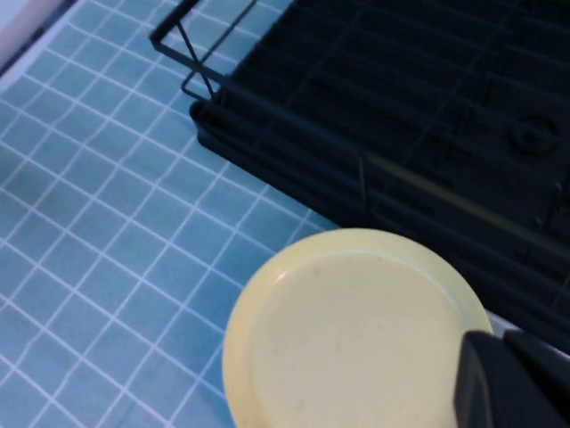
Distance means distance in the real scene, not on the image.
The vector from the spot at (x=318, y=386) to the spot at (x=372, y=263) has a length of 10.2 centimetres.
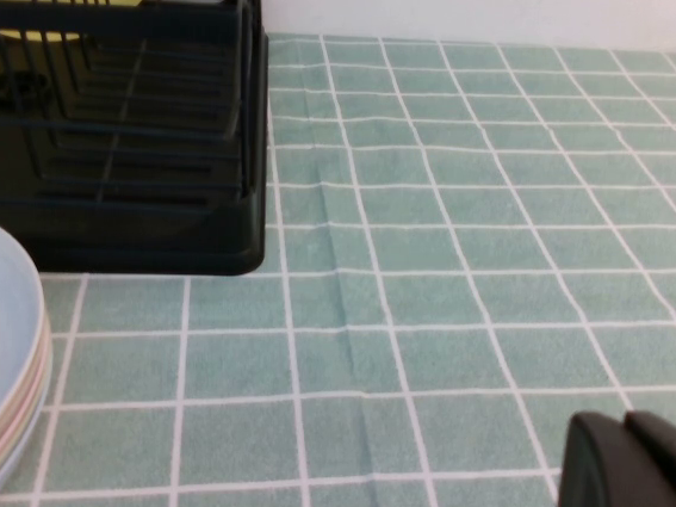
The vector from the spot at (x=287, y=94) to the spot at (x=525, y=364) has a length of 28.1 centimetres.
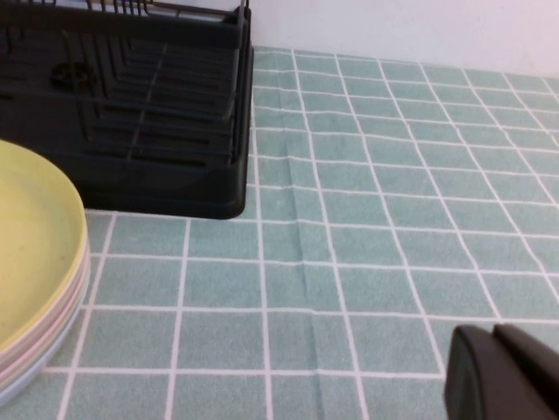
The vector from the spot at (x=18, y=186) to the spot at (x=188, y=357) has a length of 14.0 centimetres.
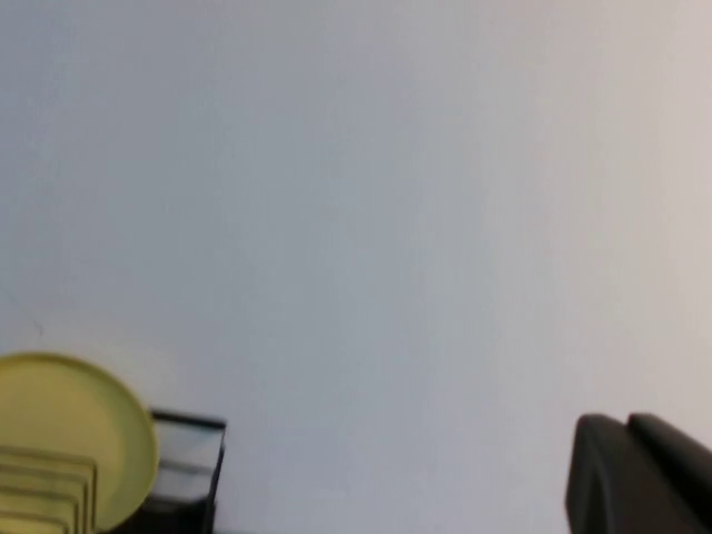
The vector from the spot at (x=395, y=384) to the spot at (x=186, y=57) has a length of 28.8 centimetres.
